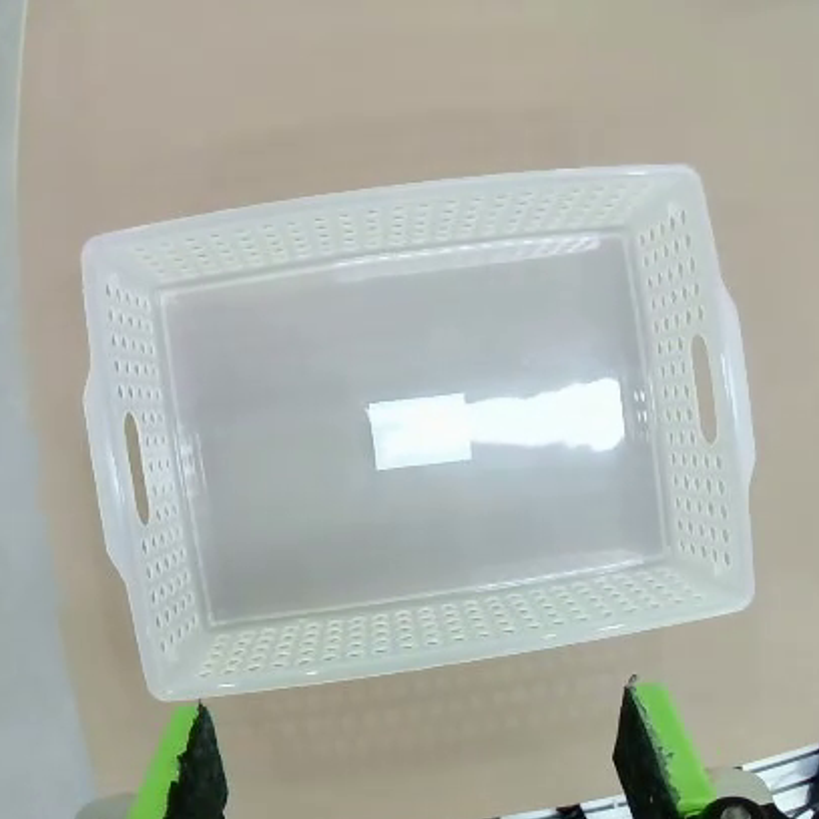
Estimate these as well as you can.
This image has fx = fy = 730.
How much is the width of the basket? Round it.
21 centimetres.
